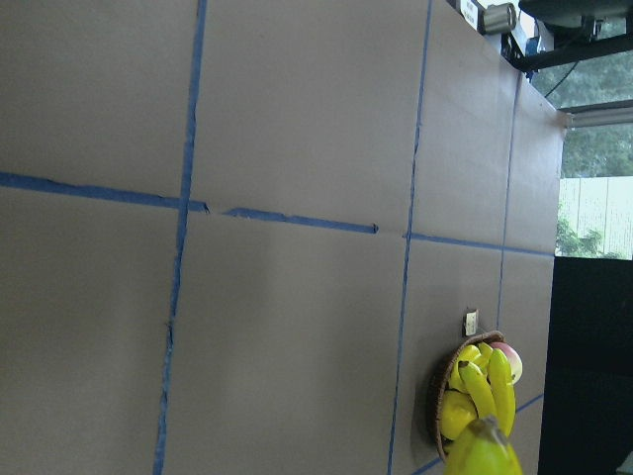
Less than 30 cm from the camera: is that where the spot at column 434, row 398 is? Reply YES or NO.
NO

Less than 120 cm from the camera: is that where the spot at column 256, row 406 is? Reply YES or NO.
YES

Less than 80 cm from the camera: is that where the spot at column 77, row 81 is? Reply YES or NO.
YES

Less than 40 cm from the camera: is that where the spot at column 267, row 299 is? Reply YES or NO.
NO

Less than 20 cm from the camera: is that where the spot at column 31, row 121 is? Reply YES or NO.
NO

Less than 20 cm from the camera: is that where the spot at column 226, row 450 is? Reply YES or NO.
NO

